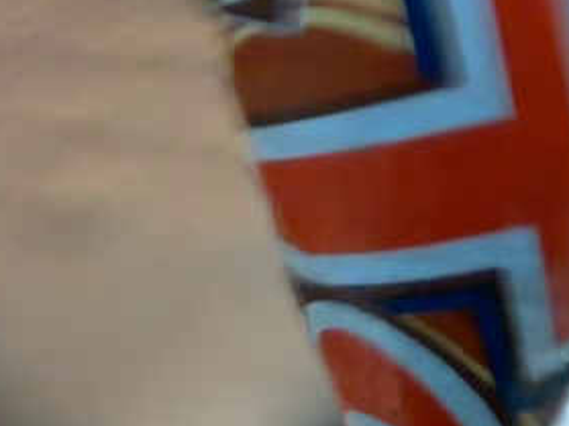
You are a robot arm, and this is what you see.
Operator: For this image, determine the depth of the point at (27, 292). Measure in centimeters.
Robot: 15.5
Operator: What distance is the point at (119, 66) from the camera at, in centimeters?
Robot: 10.1
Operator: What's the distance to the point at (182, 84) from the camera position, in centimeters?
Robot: 9.7
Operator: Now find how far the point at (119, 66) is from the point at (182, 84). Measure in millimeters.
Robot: 10
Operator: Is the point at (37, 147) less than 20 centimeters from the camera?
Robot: yes
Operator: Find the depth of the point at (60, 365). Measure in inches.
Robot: 6.7
